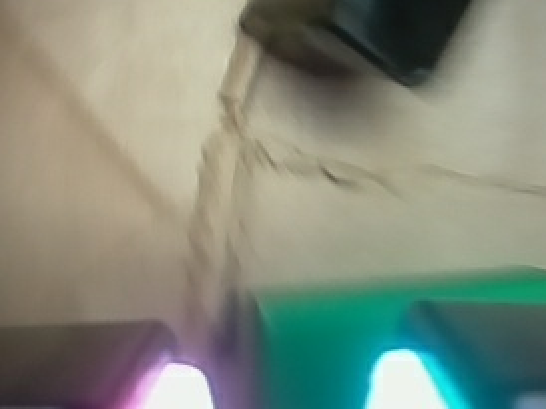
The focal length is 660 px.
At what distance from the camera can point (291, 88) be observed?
0.133 meters

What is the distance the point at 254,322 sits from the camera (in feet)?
0.431

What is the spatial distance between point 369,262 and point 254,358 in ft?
0.099

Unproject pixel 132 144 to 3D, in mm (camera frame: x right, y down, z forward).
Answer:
(-28, -12, 131)

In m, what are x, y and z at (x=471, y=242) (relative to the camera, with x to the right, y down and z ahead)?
(0.042, 0.008, 0.140)

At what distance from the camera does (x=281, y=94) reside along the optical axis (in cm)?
13.3

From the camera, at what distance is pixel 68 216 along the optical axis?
13.1 centimetres

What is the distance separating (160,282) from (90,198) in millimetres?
22

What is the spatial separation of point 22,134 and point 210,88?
39mm

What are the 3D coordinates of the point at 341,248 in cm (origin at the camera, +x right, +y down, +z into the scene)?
(1.4, 0.9, 13.7)

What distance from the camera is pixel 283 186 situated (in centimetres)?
13.4

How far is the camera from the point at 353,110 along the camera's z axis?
5.31 inches

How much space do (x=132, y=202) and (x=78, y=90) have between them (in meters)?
0.025

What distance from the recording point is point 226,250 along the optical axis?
0.133 metres

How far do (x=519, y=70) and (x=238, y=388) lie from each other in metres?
0.088

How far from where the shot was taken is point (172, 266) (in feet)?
0.435

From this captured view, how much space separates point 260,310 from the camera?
0.129 meters
